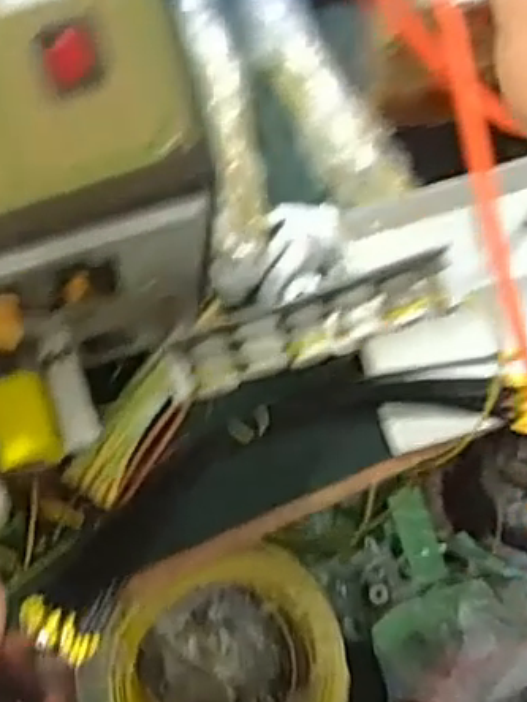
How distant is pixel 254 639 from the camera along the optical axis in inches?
51.26

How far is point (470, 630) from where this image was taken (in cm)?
130.6

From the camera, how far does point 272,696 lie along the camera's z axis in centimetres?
127.2

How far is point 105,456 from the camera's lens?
693 millimetres

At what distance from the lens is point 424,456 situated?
72.7cm

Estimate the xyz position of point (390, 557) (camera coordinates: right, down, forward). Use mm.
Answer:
(193, 317, 1440)

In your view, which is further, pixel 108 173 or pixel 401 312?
pixel 401 312

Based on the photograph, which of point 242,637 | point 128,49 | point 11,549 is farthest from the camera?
point 242,637

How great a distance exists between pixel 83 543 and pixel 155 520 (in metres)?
0.06

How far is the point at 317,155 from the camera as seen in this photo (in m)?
0.76

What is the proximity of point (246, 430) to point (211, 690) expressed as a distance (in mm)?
702

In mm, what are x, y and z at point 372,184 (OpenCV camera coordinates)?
(81, -125, 757)

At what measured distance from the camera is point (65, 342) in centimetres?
58.0

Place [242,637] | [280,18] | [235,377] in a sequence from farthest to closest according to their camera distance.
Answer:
[242,637] → [280,18] → [235,377]

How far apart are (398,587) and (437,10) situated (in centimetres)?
100.4

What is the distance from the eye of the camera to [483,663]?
1.27m

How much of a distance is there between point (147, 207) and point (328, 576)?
3.529ft

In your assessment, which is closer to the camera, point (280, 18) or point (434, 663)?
point (280, 18)

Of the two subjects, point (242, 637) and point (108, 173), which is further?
point (242, 637)

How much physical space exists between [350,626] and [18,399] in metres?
0.99

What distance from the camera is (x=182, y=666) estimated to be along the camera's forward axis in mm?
1290

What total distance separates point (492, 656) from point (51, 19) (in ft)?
3.52

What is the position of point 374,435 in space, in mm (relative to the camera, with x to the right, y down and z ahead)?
(85, 67, 741)
